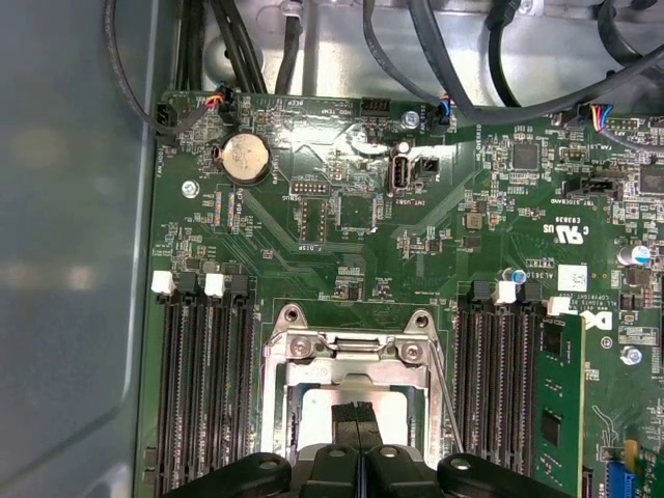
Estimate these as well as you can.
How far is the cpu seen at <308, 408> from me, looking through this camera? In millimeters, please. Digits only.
166
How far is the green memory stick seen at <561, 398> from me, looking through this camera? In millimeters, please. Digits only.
154
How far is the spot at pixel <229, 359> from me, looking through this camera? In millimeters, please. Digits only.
173
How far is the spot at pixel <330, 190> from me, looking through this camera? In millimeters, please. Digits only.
179
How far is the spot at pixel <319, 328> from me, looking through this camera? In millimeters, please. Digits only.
173
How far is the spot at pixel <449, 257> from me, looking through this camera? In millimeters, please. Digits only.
179
